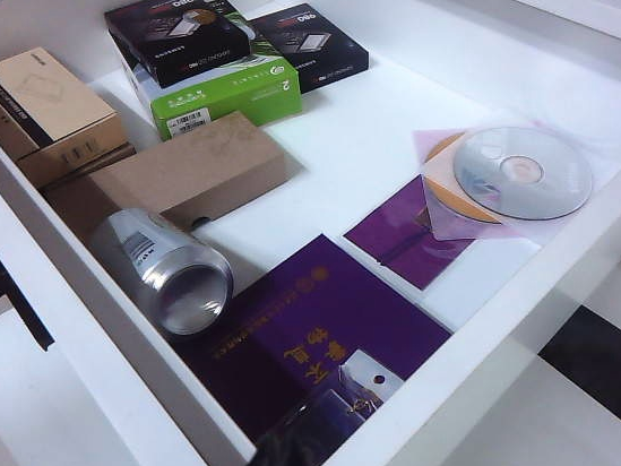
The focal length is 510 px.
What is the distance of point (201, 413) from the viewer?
0.711 feet

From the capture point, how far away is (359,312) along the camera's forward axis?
348 mm

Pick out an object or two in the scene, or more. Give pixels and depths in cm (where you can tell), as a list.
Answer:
- clear sleeve [520, 173]
- green carton [224, 100]: 48.5 cm
- plain brown cardboard box [179, 177]: 43.6 cm

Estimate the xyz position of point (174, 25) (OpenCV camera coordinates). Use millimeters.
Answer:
(-136, -208, 527)

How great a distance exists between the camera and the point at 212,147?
459 millimetres

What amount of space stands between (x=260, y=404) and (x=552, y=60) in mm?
361

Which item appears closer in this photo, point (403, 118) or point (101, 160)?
point (101, 160)

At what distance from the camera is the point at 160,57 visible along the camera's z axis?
1.605 feet

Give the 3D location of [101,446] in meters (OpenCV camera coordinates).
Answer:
(-0.196, 0.200, 0.489)

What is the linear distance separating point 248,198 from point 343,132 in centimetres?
12.6

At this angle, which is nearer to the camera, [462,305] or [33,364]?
[462,305]

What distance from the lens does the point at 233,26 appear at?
0.52 metres

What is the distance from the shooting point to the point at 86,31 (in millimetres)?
557

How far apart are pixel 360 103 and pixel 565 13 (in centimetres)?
21.8

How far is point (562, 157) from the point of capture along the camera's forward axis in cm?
45.1

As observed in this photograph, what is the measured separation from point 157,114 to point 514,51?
1.059 feet

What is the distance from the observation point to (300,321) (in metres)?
0.34
